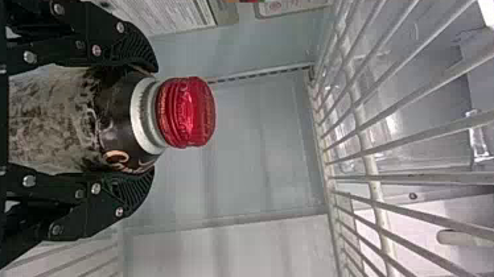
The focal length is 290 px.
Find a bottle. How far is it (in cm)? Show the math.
Pixel: (99, 118)
Edge pixels: (112, 69), (112, 170)
Apparent size = 170 − 69 = 101 px
True size ≈ 5.0 cm
Distance = focal length × true size / apparent size = 290 × 5.0 / 101 = 14.4 cm
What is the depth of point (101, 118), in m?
0.132
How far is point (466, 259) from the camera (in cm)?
32.3
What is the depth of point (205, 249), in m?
0.364
